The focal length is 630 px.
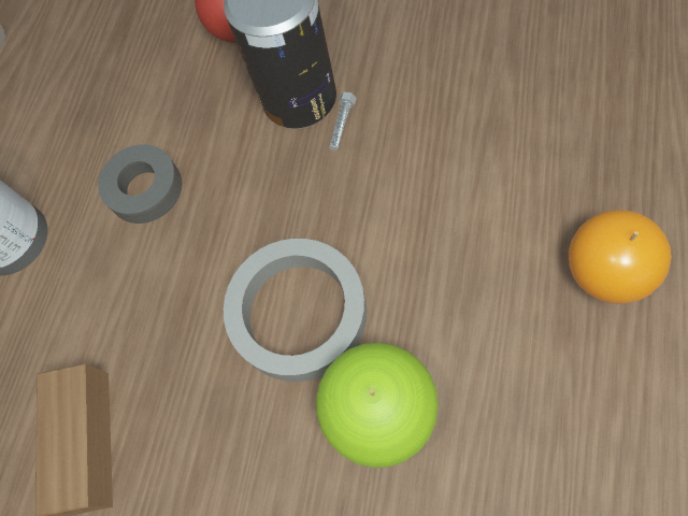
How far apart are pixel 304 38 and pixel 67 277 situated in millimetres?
271

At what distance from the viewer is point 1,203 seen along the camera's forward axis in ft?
1.545

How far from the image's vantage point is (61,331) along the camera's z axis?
49.4 cm

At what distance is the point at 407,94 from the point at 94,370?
0.335 metres

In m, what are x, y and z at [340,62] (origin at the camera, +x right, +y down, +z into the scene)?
(-0.003, -0.174, 0.559)

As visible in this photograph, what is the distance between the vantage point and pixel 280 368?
43.8cm

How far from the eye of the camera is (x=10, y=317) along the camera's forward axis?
1.653 feet

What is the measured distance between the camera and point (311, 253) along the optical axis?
46.7 centimetres

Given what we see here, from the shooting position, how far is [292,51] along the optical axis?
0.447 m

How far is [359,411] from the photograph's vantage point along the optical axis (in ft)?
1.226

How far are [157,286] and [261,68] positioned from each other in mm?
189

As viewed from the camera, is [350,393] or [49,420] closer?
[350,393]

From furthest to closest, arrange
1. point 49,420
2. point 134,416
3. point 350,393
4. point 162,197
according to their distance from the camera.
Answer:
1. point 162,197
2. point 134,416
3. point 49,420
4. point 350,393

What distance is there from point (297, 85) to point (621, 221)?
0.833 ft

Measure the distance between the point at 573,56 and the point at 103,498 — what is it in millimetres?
503

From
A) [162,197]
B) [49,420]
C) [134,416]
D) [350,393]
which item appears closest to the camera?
[350,393]

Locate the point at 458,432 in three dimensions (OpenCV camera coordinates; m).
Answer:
(0.079, 0.120, 0.431)

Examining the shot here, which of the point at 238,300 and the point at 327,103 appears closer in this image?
the point at 238,300

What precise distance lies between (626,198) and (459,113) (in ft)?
0.486

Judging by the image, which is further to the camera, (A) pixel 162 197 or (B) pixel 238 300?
(A) pixel 162 197

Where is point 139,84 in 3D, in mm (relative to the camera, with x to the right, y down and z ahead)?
(-189, -160, 577)

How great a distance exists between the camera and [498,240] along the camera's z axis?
0.479 metres

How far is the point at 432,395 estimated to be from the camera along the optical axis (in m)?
0.391
